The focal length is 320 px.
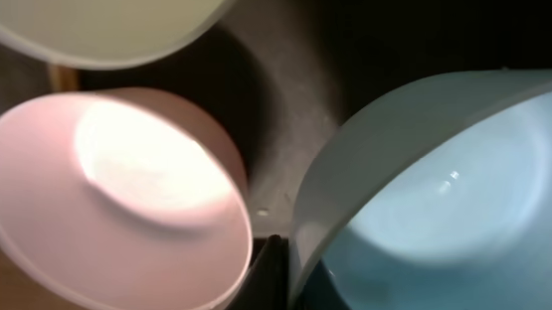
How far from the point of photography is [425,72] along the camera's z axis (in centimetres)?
14.3

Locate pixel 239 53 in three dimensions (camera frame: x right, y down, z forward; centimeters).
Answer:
(-1.7, -4.7, 14.9)

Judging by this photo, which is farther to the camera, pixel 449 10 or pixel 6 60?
pixel 6 60

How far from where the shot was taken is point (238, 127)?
0.17 meters

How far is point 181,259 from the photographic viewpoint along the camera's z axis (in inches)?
7.50

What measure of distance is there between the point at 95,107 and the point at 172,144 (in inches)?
1.60

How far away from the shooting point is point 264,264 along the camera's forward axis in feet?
0.25

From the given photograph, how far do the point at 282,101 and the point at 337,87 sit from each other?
0.089ft

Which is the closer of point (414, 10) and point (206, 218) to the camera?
point (414, 10)

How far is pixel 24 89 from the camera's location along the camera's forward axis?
16.9cm

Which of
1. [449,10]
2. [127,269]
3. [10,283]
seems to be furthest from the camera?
[10,283]

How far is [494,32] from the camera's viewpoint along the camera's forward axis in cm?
13.2

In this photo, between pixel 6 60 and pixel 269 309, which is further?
pixel 6 60

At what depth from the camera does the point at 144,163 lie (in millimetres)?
179

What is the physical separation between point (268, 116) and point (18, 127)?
0.10 m

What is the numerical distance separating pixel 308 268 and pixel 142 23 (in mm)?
132

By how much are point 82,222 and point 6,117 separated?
0.08 meters

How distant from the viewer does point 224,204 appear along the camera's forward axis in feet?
0.61

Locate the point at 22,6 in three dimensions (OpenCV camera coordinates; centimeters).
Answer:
(-11.6, -6.8, 14.8)

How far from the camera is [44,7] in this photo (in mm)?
147

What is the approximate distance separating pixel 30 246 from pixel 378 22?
0.633ft

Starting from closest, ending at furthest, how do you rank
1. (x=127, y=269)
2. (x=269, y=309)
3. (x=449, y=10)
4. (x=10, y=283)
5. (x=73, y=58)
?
(x=269, y=309), (x=449, y=10), (x=73, y=58), (x=127, y=269), (x=10, y=283)

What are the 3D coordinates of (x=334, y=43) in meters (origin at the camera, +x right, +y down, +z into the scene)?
(0.026, -0.050, 0.142)
